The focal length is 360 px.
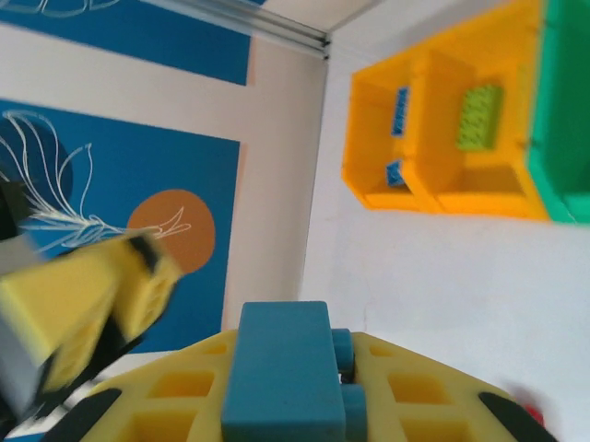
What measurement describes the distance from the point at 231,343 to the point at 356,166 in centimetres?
42.6

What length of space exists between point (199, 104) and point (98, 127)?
177mm

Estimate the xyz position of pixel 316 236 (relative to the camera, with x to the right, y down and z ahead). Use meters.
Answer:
(0.044, 0.028, 0.676)

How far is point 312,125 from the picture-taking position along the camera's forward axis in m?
0.780

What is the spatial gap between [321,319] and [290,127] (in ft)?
2.337

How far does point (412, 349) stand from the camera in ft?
1.477

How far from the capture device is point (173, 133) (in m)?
0.650

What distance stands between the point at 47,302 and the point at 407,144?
0.342 m

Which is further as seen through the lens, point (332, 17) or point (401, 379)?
point (332, 17)

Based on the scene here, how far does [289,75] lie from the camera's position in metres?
0.746

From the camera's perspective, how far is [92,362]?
0.189 metres

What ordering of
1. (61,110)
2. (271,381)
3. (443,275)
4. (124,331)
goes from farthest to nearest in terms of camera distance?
(61,110)
(443,275)
(124,331)
(271,381)

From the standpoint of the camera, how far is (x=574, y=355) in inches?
11.75

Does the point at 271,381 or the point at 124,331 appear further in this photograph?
the point at 124,331

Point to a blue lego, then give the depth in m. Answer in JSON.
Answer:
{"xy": [277, 368], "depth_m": 0.064}

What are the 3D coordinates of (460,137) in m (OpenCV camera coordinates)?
(0.180, -0.090, 0.388)

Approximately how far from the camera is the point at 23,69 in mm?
543

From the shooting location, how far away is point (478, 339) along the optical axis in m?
0.374
